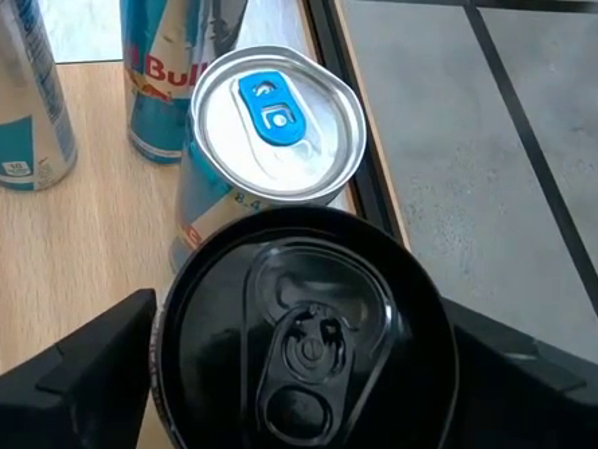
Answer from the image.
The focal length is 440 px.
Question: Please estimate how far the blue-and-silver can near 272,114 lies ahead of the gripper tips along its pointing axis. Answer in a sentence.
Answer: The approach depth from the fingertips to the blue-and-silver can near 272,114 is about 1.4 inches.

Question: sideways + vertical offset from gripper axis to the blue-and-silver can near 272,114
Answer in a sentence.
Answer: To aim the arm at the blue-and-silver can near 272,114, jog it 0.0 inches to the left and 1.8 inches up.

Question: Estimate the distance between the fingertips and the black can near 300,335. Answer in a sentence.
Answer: Distance from the claw tips to the black can near 300,335 is estimated at 1.1 inches.

